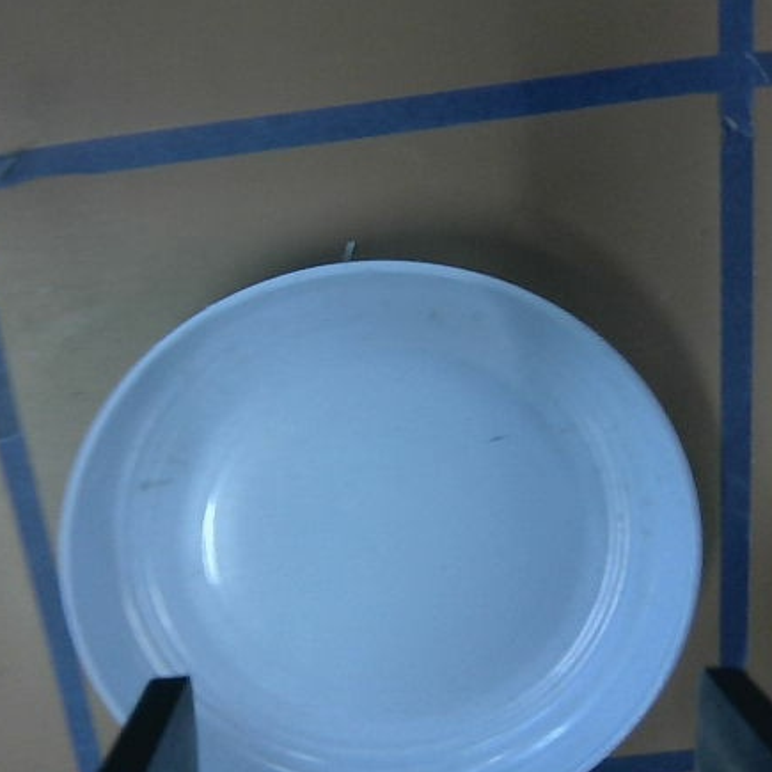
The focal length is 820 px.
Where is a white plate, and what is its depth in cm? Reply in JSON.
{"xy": [382, 503], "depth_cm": 27.3}
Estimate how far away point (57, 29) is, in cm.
23.7
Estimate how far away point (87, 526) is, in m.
0.263
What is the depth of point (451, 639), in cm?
28.6
